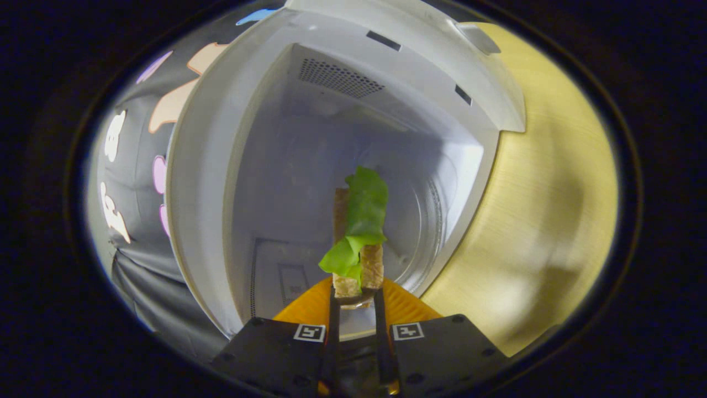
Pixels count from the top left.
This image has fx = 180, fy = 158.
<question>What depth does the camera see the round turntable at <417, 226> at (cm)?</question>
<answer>19.3 cm</answer>
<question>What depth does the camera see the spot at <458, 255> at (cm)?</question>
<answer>18.1 cm</answer>
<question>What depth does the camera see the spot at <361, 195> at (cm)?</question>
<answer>12.5 cm</answer>
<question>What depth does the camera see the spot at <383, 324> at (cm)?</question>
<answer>6.8 cm</answer>
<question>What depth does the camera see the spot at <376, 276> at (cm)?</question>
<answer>10.8 cm</answer>
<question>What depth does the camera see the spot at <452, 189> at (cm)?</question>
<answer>16.0 cm</answer>
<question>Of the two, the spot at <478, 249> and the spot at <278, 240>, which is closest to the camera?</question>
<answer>the spot at <478, 249></answer>
